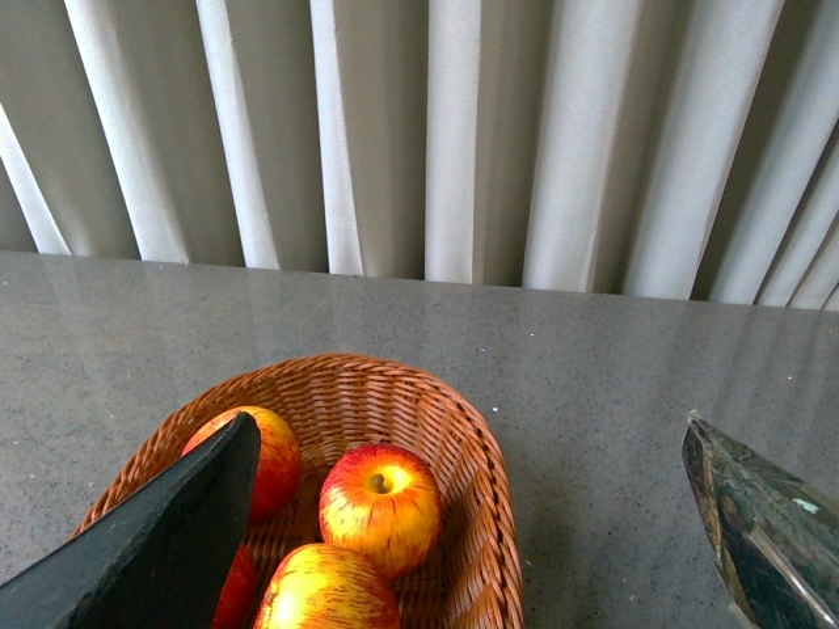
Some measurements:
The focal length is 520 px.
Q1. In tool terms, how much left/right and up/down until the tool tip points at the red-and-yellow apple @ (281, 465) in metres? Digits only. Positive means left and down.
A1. +0.094, +0.170

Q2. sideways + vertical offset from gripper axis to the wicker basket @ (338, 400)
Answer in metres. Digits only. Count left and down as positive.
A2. +0.072, +0.194

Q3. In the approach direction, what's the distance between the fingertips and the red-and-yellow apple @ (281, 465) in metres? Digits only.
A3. 0.158

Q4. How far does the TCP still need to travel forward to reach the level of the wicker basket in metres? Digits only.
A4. 0.253

